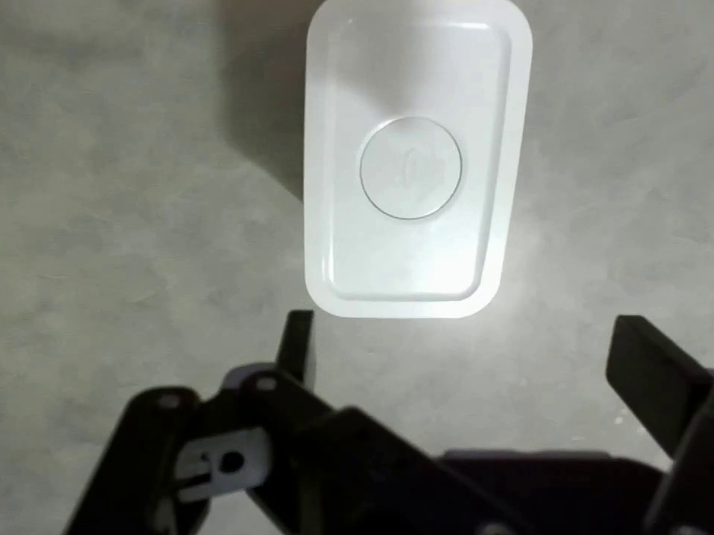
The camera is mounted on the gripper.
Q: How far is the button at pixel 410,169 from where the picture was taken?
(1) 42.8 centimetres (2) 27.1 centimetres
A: 2
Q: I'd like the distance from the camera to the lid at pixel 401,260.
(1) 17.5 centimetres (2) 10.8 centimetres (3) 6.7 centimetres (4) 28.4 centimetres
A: 4
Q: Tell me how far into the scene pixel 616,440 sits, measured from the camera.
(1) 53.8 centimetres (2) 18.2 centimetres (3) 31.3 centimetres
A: 1
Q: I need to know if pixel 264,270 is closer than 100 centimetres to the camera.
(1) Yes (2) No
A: 1
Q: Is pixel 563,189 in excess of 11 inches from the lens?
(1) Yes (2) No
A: 1
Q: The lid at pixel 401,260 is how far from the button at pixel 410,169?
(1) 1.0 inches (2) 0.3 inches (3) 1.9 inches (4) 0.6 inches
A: 3
